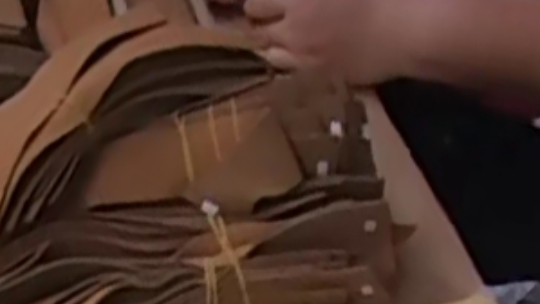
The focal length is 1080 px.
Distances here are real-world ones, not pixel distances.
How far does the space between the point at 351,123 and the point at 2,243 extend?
0.196 metres

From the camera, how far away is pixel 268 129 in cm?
57.5

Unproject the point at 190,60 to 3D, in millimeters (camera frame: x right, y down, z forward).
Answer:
(-43, -50, 595)

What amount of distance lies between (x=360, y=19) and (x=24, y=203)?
339mm

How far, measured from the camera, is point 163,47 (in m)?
0.596

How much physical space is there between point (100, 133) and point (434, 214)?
0.215m

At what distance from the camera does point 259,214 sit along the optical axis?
0.547 m

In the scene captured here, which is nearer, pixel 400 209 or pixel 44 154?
pixel 44 154

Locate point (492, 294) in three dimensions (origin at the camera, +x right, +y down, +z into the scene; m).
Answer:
(0.118, 0.075, 0.573)

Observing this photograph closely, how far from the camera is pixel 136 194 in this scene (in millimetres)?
563

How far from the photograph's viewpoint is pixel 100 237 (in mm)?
545

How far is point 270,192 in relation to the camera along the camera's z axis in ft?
1.857

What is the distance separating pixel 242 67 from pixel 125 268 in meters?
0.159

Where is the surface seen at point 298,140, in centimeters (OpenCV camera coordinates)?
(1.5, -0.6, 57.7)

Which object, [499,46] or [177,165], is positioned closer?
[177,165]

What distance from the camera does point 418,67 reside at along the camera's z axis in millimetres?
770

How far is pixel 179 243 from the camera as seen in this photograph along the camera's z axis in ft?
1.806

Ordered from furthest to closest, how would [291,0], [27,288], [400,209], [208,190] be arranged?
[291,0], [400,209], [208,190], [27,288]

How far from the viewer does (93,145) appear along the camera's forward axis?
56.4 cm

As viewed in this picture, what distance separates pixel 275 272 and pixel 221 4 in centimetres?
41.4

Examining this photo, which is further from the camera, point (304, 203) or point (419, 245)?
point (419, 245)

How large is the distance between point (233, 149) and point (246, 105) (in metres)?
0.026

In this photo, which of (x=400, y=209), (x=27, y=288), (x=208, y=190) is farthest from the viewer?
(x=400, y=209)
